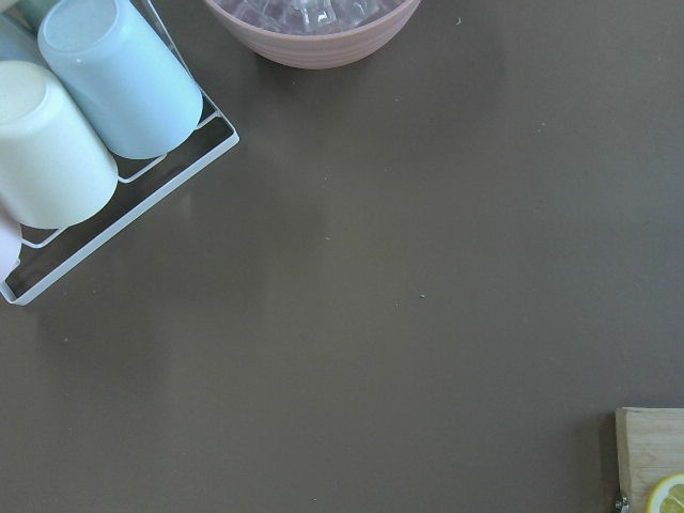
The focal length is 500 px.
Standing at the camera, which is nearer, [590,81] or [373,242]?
[373,242]

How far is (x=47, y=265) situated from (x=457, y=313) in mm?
336

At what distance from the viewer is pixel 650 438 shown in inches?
14.08

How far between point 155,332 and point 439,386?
0.228m

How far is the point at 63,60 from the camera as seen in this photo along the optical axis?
0.269 m

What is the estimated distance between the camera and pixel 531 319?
0.394m

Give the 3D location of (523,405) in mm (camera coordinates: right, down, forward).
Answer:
(138, 112, 381)

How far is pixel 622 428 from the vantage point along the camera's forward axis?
365mm

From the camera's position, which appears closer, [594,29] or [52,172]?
[52,172]

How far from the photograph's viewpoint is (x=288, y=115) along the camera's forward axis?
0.432 meters

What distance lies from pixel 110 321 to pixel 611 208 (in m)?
0.419

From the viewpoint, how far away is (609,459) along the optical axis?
37.2 cm

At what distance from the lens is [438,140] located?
42.5 centimetres

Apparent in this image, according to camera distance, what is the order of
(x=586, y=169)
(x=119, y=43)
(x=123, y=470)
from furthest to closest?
(x=586, y=169) > (x=123, y=470) > (x=119, y=43)

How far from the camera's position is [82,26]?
10.69 inches

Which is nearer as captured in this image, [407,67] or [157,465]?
[157,465]

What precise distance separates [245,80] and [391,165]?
0.150 metres

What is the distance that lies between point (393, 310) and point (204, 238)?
0.543 feet

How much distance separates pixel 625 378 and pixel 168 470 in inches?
14.05

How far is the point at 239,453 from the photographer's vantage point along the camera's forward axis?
14.83 inches

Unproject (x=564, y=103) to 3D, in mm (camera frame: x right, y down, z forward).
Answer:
(193, -136, 431)

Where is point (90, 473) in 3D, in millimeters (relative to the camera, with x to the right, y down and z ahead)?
(-191, 163, 375)

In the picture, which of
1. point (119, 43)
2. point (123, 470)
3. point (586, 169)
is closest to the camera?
point (119, 43)
